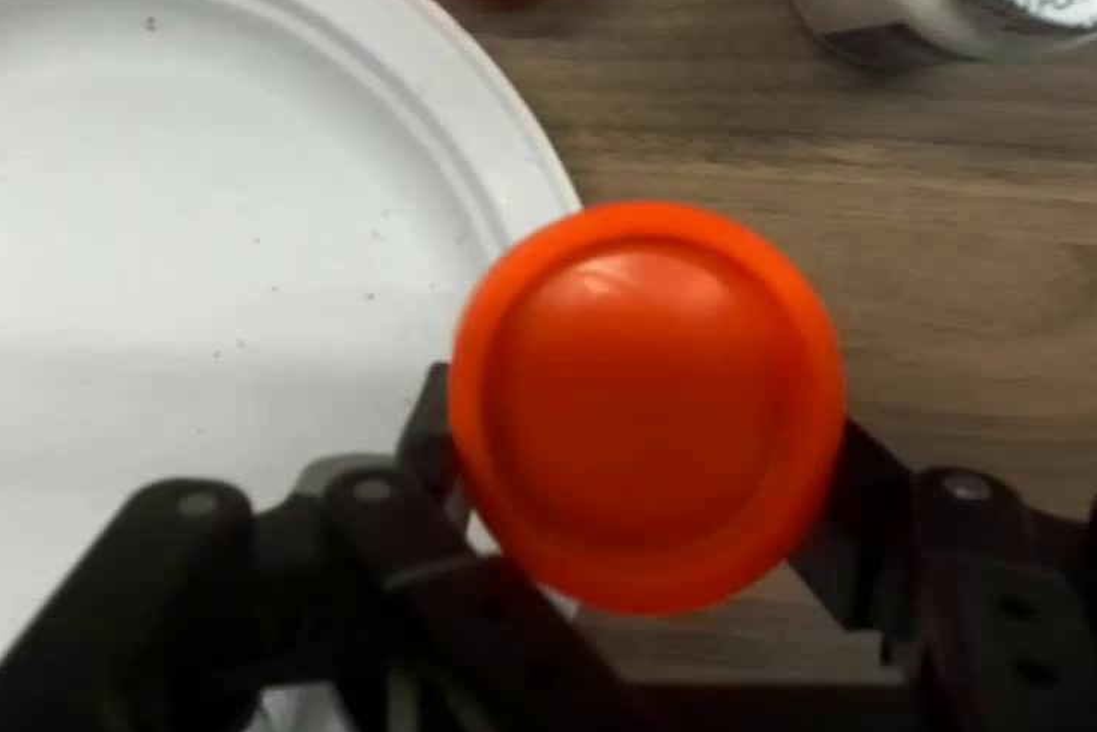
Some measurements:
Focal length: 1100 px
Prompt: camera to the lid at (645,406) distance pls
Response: 14.7 centimeters

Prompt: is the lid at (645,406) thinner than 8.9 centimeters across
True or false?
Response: true

